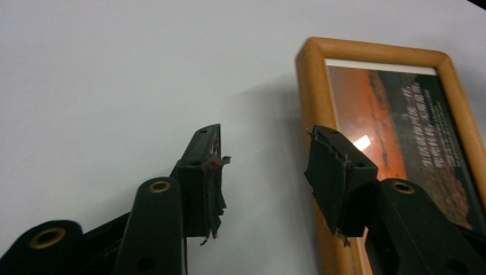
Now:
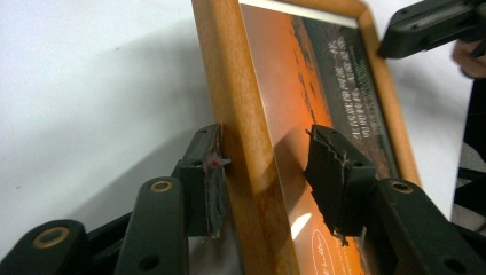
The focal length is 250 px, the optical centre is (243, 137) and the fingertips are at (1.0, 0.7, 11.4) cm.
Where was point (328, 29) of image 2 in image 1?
[403, 78]
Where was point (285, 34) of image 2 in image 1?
[362, 84]
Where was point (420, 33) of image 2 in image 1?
out of view
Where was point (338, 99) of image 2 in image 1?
[409, 132]
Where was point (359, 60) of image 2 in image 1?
[435, 101]
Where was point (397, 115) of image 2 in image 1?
[478, 149]
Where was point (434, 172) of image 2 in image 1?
out of view
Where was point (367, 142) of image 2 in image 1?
[440, 171]
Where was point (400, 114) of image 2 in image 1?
[482, 149]
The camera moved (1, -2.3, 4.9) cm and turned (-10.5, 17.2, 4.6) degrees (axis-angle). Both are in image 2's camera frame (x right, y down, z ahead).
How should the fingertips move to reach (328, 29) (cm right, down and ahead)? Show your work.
In image 1: (403, 78)
Lens distortion: small, but there's too little parallax to triangulate reliably
Depth: about 13.5 cm
Right of the camera = (x - centre x) * depth / focal length = (328 - 243) * 13.5 / 250 = 4.6 cm
Down from the camera = (y - centre y) * depth / focal length = (29 - 137) * 13.5 / 250 = -5.8 cm
From the fingertips = (right, down, depth) - fingertips = (4.6, -5.8, 13.5) - (1.0, 0.7, 11.4) = (3.6, -6.5, 2.1) cm
Between the fingers? no
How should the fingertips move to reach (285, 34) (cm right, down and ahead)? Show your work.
In image 1: (362, 84)
Lens distortion: small
With the camera's turn undone = (362, 84) rotated by (10.5, -17.2, -4.6) degrees = (277, 34)
Shift in x = 277 - 285 = -8 px, too small to triangulate
Depth: about 11.2 cm
Right of the camera = (x - centre x) * depth / focal length = (285 - 243) * 11.2 / 250 = 1.9 cm
Down from the camera = (y - centre y) * depth / focal length = (34 - 137) * 11.2 / 250 = -4.6 cm
From the fingertips = (right, down, depth) - fingertips = (1.9, -4.6, 11.2) - (1.0, 0.7, 11.4) = (0.9, -5.3, -0.2) cm
Between the fingers? no
